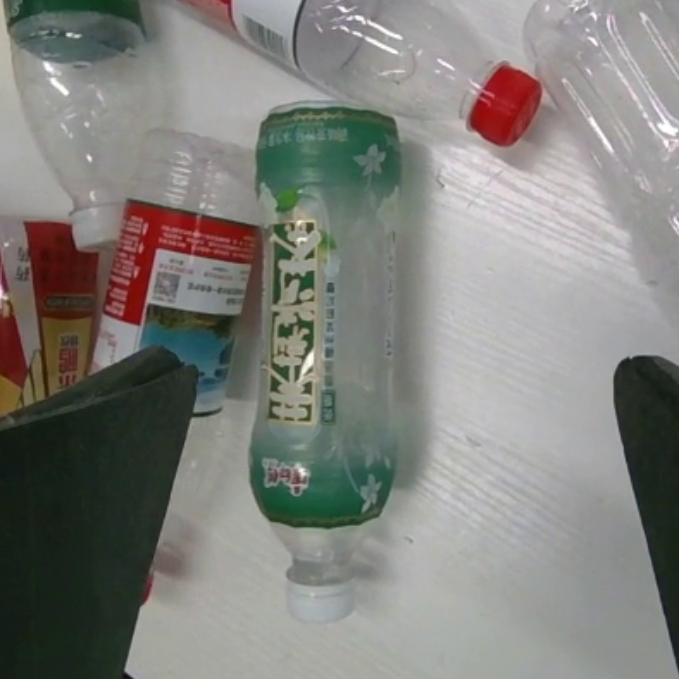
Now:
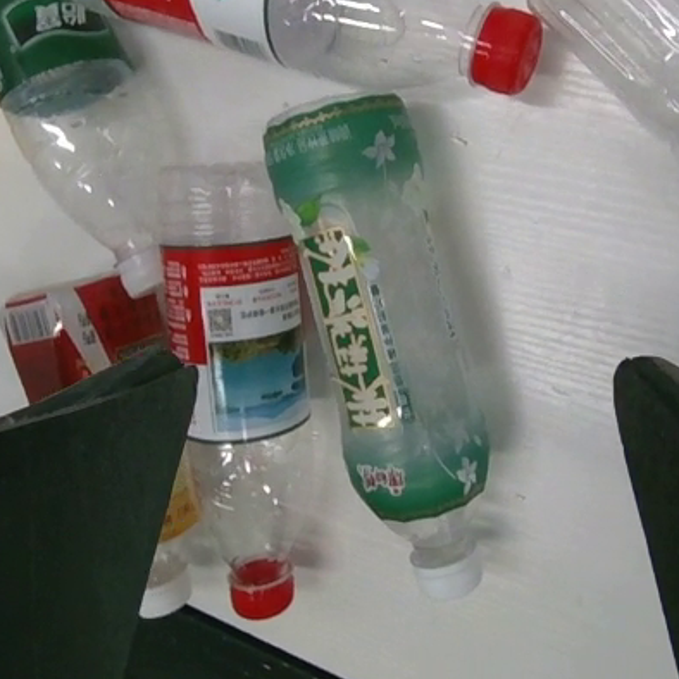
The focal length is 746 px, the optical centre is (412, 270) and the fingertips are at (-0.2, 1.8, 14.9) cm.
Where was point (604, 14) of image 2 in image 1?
[603, 90]
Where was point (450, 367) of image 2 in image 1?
[379, 383]
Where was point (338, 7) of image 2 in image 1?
[366, 27]
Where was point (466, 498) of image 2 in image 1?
[361, 518]
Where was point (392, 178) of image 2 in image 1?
[373, 190]
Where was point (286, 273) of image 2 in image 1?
[243, 260]
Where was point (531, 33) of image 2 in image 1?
[532, 96]
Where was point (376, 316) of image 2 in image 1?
[324, 313]
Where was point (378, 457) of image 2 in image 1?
[287, 453]
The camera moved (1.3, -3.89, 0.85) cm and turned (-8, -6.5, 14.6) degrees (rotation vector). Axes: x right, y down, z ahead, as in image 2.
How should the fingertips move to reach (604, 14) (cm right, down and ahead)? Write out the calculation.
Match in image 1: (603, 90)
Lens distortion: small
Without the rotation = (603, 90) rotated by (8, 6.5, -14.6) degrees = (637, -90)
Parallax in y = -90 - 14 = -104 px
Pixels from centre = -90 - 270 = -360 px
Depth = (focal length × move down - pixels from centre × move ahead) / parallax = (746 × (-3.89) - (-360) × 0.85) / (-104) = (-2901.94 - (-306)) / (-104) = -2595.94 / (-104) = 25.0 cm
Right of the camera = (x - centre x) × depth / focal length = (604 - 412) × 25.0 / 746 = 6.4 cm
Down from the camera = (y - centre y) × depth / focal length = (14 - 270) × 25.0 / 746 = -8.6 cm
Offset = (right, down, depth) - fingertips = (6.4, -8.6, 25.0) - (-0.2, 1.8, 14.9) = (6.6, -10.4, 10.1) cm
Between the fingers? no
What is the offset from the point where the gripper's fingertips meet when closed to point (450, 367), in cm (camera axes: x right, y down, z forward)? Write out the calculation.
Match in image 1: (379, 383)
Lens distortion: small
Without the rotation = (379, 383) rotated by (8, 6.5, -14.6) degrees = (479, 273)
Parallax in y = 273 - 367 = -94 px
Pixels from centre = 273 - 270 = 3 px
Depth = (focal length × move down - pixels from centre × move ahead) / parallax = (746 × (-3.89) - 3 × 0.85) / (-94) = (-2901.94 - 2.55) / (-94) = -2904.49 / (-94) = 30.9 cm
Right of the camera = (x - centre x) × depth / focal length = (450 - 412) × 30.9 / 746 = 1.6 cm
Down from the camera = (y - centre y) × depth / focal length = (367 - 270) × 30.9 / 746 = 4.0 cm
Offset = (right, down, depth) - fingertips = (1.6, 4.0, 30.9) - (-0.2, 1.8, 14.9) = (1.8, 2.2, 16.0) cm
Between the fingers? no
